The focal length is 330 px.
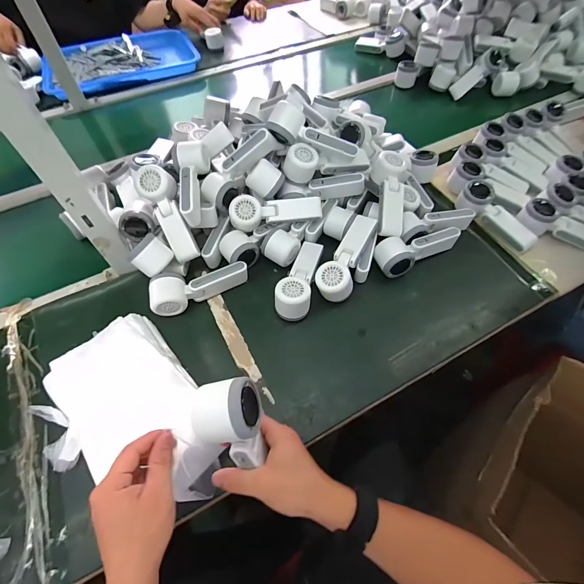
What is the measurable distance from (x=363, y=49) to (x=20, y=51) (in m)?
1.11

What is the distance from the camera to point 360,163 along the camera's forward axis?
61.6 cm

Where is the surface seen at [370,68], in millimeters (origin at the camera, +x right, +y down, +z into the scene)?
(276, -784, 1148)

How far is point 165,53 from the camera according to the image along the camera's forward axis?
1167 millimetres

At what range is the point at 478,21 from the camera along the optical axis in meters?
0.90

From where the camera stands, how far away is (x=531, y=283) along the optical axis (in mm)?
575

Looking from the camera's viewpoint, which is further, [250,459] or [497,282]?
[497,282]

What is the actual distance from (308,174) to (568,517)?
1.30 m

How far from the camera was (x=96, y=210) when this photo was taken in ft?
1.62

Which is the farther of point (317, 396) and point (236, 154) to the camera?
point (236, 154)

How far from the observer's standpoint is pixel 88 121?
3.240 ft

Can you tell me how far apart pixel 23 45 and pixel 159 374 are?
1.30 meters

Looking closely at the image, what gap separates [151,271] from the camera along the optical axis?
0.54 m

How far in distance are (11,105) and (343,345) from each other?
0.52 m

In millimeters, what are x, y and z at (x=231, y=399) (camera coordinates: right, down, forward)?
(-57, 100, 306)

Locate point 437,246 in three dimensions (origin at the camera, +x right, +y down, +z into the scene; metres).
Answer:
(0.270, -0.084, 0.606)

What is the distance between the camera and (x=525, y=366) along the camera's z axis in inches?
35.88

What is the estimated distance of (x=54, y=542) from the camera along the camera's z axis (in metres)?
0.40

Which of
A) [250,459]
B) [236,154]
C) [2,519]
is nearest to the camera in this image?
[250,459]

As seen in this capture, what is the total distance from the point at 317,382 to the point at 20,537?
0.42m

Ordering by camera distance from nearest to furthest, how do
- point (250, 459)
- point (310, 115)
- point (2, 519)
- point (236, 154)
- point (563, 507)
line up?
point (250, 459), point (2, 519), point (236, 154), point (310, 115), point (563, 507)

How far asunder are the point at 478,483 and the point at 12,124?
89.6cm

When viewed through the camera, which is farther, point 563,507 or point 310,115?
point 563,507
